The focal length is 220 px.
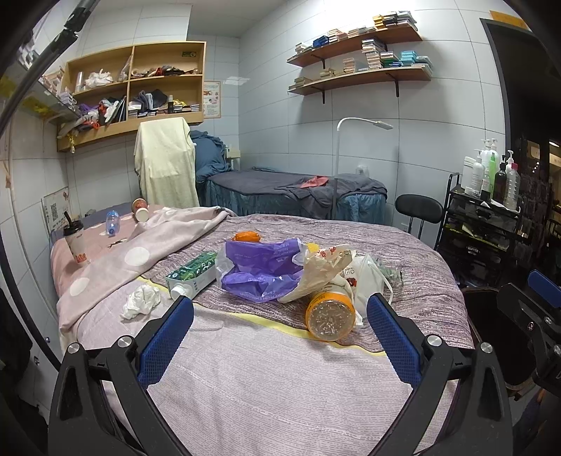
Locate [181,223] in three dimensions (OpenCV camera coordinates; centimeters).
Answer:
(-29.8, -3.7, 59.4)

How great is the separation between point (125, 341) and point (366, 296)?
1.064 feet

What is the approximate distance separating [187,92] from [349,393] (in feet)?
7.502

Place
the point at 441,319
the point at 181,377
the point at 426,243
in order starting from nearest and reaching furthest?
the point at 181,377 < the point at 441,319 < the point at 426,243

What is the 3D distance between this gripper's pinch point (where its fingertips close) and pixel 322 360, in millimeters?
139

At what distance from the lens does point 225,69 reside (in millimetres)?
2372

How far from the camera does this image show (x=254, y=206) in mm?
1385

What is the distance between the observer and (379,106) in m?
1.182

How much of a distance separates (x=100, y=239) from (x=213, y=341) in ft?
2.462

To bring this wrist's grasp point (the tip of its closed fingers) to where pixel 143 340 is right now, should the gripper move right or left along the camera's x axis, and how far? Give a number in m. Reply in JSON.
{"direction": "left", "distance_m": 0.055}

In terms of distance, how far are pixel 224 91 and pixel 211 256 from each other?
119.67 inches

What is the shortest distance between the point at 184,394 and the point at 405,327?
222 millimetres

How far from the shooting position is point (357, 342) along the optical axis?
23.9cm

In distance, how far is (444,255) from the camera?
71.5cm

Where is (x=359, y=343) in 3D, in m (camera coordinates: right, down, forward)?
(0.098, 0.136, 0.236)

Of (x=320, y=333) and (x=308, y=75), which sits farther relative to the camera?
(x=308, y=75)

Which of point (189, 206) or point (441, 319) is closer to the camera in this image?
point (441, 319)

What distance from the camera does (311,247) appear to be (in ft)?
1.419

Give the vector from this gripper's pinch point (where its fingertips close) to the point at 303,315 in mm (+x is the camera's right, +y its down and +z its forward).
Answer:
(30, 72, 144)

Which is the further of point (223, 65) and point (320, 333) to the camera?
point (223, 65)

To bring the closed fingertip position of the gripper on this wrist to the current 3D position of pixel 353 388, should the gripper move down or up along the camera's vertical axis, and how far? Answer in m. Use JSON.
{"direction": "down", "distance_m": 0.115}

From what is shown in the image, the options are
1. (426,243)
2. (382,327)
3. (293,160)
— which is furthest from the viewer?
(293,160)

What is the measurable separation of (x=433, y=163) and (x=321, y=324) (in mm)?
1284

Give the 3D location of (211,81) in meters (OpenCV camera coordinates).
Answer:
(-0.975, -2.152, 2.342)

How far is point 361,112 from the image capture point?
4.303 feet

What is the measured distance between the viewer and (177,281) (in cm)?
32.3

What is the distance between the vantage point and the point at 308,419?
0.456 ft
